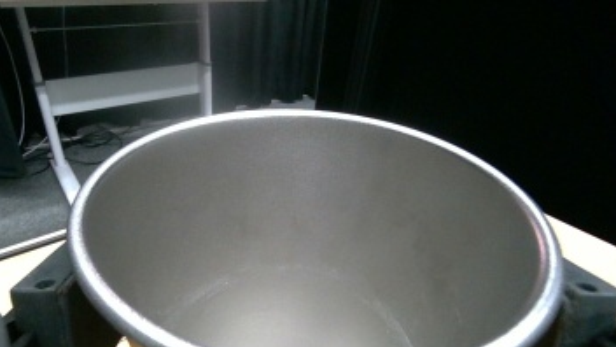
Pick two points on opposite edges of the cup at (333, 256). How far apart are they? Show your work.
Actual size ≈ 8.2 cm
Opposite edges: (71, 227), (561, 282)
Apparent size = sqrt((561 - 71)^2 + (282 - 227)^2) = 493 px
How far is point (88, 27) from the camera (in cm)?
167.3
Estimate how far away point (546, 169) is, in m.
1.005
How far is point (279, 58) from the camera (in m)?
2.372
